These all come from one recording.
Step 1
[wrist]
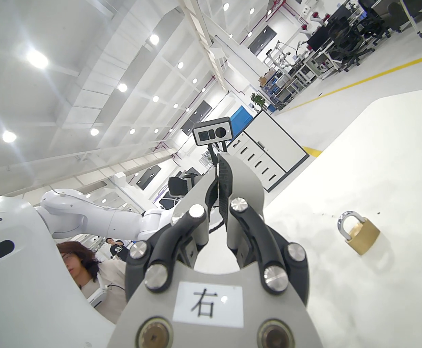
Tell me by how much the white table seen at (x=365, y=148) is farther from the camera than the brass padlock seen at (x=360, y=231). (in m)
0.13
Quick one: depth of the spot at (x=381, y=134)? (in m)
0.32
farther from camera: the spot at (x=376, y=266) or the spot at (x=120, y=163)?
spot at (x=120, y=163)
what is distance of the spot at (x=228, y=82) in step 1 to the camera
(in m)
5.95
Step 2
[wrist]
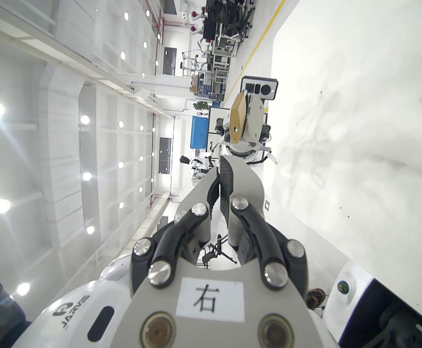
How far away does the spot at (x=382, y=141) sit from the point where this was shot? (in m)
0.21
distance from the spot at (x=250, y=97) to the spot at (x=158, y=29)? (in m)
7.84
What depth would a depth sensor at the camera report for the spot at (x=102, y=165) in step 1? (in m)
5.03
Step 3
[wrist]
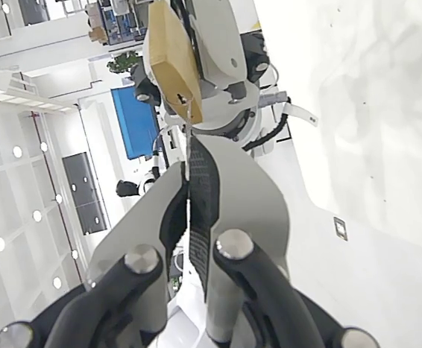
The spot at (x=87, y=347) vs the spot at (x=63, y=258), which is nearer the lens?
spot at (x=87, y=347)
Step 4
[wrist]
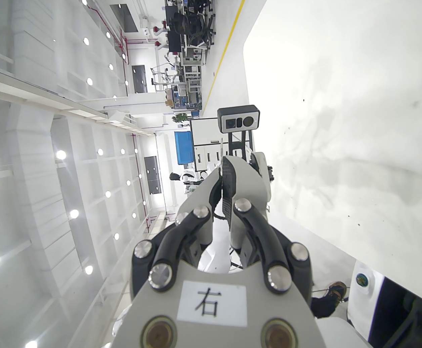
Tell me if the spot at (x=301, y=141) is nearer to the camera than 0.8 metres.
Yes
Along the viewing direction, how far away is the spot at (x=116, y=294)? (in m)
4.25
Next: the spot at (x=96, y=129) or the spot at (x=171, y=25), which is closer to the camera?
spot at (x=171, y=25)
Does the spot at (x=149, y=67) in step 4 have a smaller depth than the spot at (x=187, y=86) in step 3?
No
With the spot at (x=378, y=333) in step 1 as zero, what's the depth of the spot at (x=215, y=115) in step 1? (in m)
6.02
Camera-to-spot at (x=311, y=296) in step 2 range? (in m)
0.93
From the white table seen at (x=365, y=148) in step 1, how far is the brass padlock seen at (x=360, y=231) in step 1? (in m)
0.24
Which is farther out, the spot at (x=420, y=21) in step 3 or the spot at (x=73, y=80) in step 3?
spot at (x=73, y=80) in step 3
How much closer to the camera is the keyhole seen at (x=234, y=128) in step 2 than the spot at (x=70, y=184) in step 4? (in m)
3.34
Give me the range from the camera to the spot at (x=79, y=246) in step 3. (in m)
6.50
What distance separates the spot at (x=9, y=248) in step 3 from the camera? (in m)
4.96
